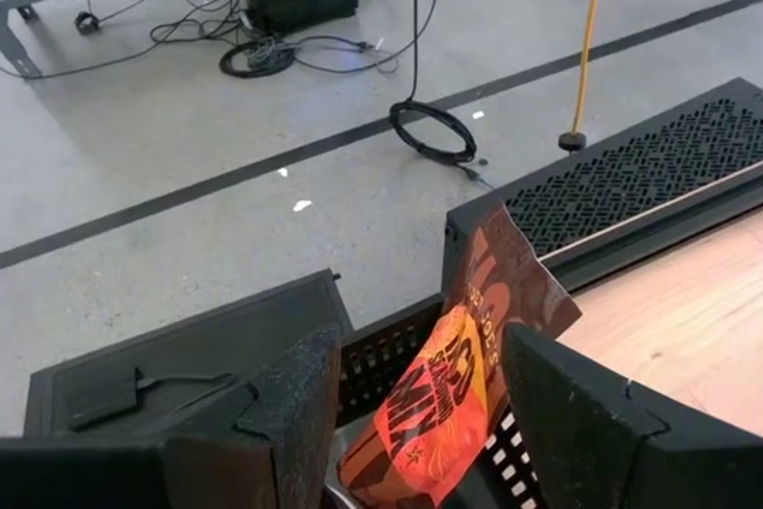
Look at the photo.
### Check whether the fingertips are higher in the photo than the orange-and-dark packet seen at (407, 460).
Yes.

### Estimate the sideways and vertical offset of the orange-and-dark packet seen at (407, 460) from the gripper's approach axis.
Right: 0.001 m and down: 0.064 m.

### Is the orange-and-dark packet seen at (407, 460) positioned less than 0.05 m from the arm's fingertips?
No.

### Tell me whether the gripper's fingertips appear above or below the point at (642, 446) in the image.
Above.

